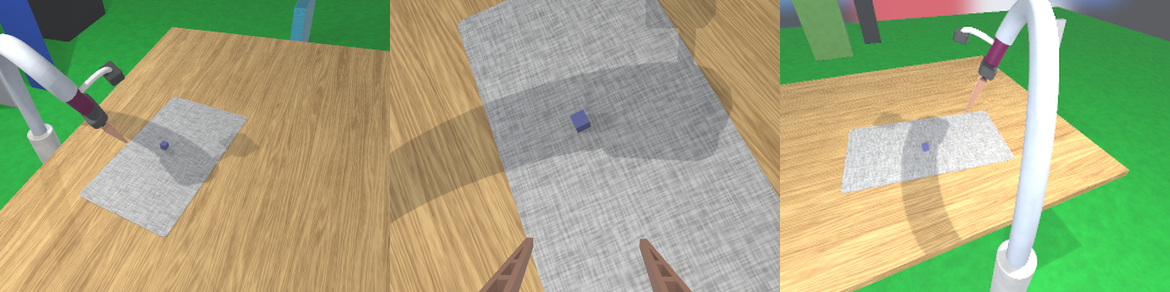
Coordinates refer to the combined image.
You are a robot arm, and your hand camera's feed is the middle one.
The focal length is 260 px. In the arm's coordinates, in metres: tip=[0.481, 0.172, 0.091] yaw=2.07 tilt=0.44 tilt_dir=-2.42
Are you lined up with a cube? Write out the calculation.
Cube: at (580, 121)
Where the gripper would land: (600, 226)
Error right in the picture ~ -0.023 m
Error up in the picture ~ 0.137 m
Picture right, in the arm's axes = (cos(yaw), sin(yaw)) = (cos(2.07), sin(2.07)) = (-0.479, 0.878)
Picture up, in the arm's axes = (-sin(yaw), cos(yaw)) = (-0.878, -0.479)
Move = error right * picture right + error up * picture up = -0.023 * (-0.479, 0.878) + 0.137 * (-0.878, -0.479) = (-0.109, -0.086) m
Goal = tip + move = (0.481, 0.172) + (-0.109, -0.086) = (0.372, 0.086) m
Distance to move = sqrt((-0.109)**2 + (-0.086)**2) = 0.139 m
Lined up (within 0.02 m)? 0.139 >= 0.02, so no
